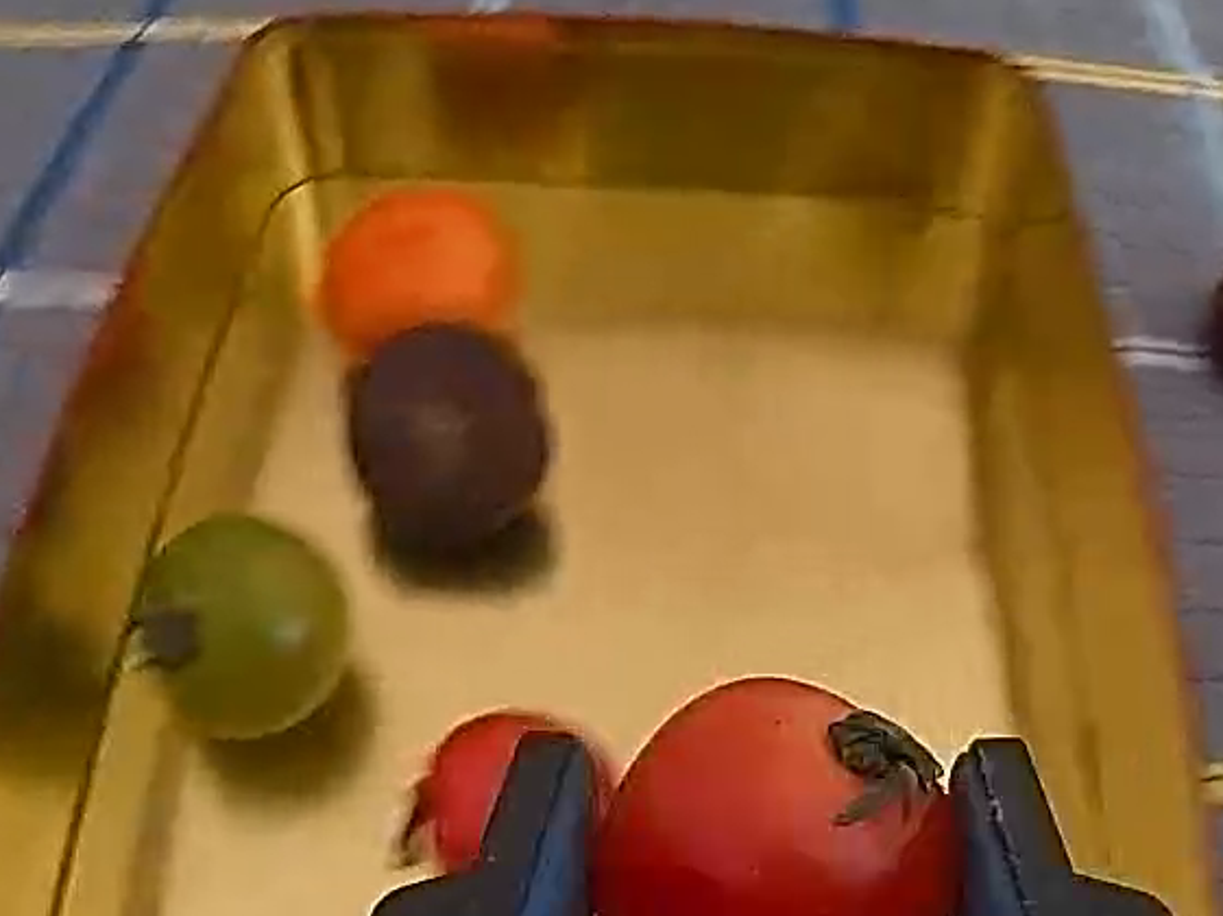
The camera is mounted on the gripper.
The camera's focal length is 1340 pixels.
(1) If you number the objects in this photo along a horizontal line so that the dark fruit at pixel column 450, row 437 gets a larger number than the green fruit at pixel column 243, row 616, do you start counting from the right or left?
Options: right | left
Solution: left
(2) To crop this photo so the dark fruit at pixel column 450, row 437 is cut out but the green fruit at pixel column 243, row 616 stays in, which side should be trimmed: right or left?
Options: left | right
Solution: right
